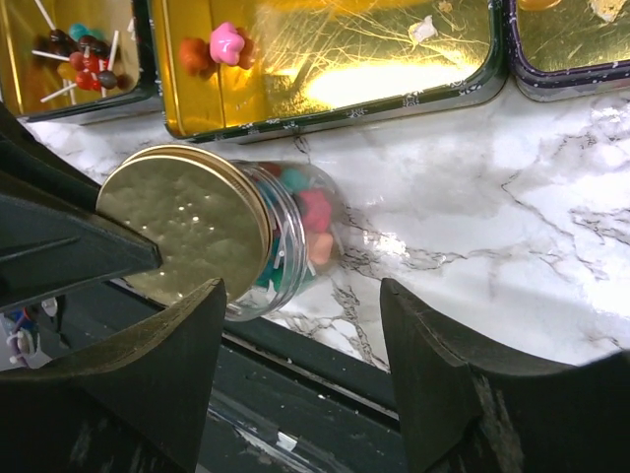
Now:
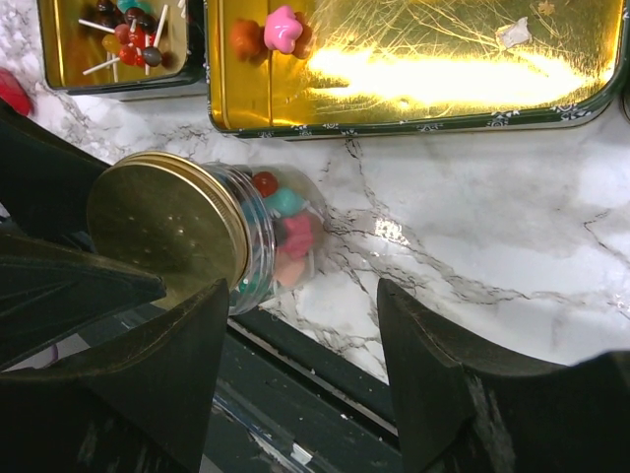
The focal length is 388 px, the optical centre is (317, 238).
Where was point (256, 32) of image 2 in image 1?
[203, 48]
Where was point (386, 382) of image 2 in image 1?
[358, 359]
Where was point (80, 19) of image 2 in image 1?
[33, 50]
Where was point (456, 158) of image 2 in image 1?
[390, 142]
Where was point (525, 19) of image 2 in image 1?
[429, 17]
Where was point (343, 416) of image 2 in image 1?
[320, 396]
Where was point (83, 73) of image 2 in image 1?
[40, 101]
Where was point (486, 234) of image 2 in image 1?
[424, 206]
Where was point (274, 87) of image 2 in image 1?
[224, 96]
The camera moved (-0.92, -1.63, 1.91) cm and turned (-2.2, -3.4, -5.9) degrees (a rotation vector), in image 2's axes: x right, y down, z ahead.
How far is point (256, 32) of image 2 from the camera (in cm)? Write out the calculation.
Match in image 1: (203, 48)
Lens distortion: small
Without the rotation = (203, 48) rotated by (2.2, 3.4, 5.9) degrees = (246, 22)
Parallax in x = 246 - 256 = -10 px
Pixels from centre = 246 - 317 = -71 px
Depth = (focal length * move right - pixels from centre * move ahead) / parallax = (388 * (-0.92) - (-71) * 1.91) / (-10) = (-356.96 - (-135.61)) / (-10) = -221.35 / (-10) = 22.1 cm
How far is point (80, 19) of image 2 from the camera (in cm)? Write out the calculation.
Match in image 1: (33, 50)
Lens distortion: small
Without the rotation = (33, 50) rotated by (2.2, 3.4, 5.9) degrees = (82, 12)
Parallax in y = 12 - 19 = -7 px, too small to triangulate
Depth: about 30.1 cm
